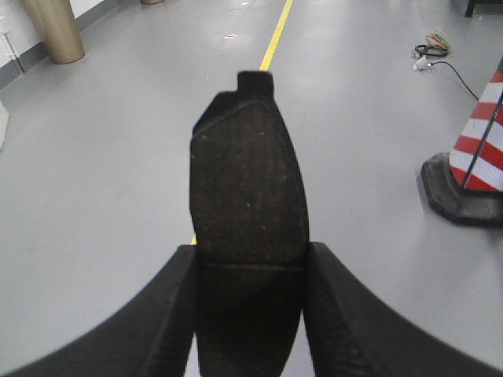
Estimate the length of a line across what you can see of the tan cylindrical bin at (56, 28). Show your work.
True span: about 25.8 cm
Endpoints: (39, 34), (75, 22)
Span in pixels = sqrt((75 - 39)^2 + (34 - 22)^2) = 38 px
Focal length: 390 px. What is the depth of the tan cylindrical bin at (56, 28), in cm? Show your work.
Distance from the camera = focal length * true span / span in pixels = 390 * 25.8 / 38 = 264.8 cm
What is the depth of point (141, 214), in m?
1.592
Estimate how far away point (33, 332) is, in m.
1.227
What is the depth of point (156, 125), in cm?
210.7
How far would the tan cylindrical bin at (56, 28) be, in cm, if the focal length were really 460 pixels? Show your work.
Distance from the camera = focal length * true span / span in pixels = 460 * 25.8 / 38 = 312.3 cm
